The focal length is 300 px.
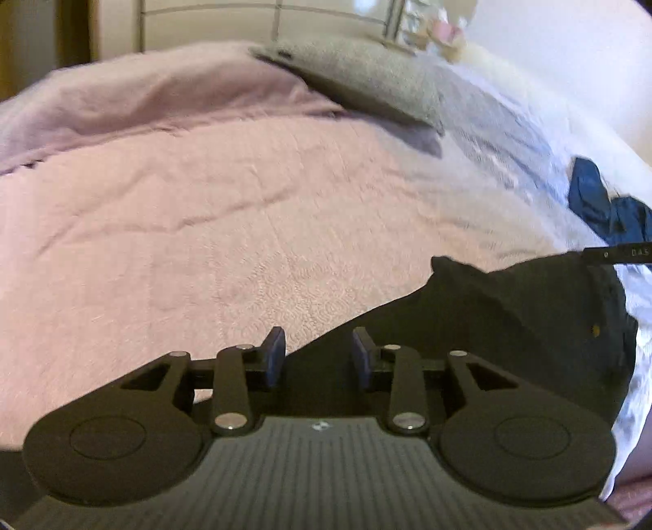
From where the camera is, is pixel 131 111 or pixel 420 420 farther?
pixel 131 111

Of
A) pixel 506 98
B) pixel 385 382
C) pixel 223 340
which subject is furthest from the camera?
pixel 506 98

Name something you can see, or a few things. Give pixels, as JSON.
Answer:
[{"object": "black garment", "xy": [509, 322]}]

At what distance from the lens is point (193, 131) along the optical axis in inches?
18.02

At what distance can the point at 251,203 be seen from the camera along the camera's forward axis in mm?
363

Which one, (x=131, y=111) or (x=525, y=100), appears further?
(x=525, y=100)

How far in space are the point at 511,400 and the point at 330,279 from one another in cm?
23.5

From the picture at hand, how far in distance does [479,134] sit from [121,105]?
0.77 metres

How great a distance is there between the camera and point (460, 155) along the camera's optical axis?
561mm

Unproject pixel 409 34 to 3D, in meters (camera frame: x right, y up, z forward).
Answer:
(0.550, 1.448, 1.482)

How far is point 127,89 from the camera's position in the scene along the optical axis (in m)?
0.40

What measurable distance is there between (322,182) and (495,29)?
1538mm

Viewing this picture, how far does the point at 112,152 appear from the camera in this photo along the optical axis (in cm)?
38.0

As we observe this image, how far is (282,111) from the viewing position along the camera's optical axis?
0.53 m

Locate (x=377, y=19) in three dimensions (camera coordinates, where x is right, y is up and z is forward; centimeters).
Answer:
(37.5, 166.5, 157.6)

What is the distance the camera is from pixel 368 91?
0.52 meters

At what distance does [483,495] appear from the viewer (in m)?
0.04

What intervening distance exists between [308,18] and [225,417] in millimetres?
2125
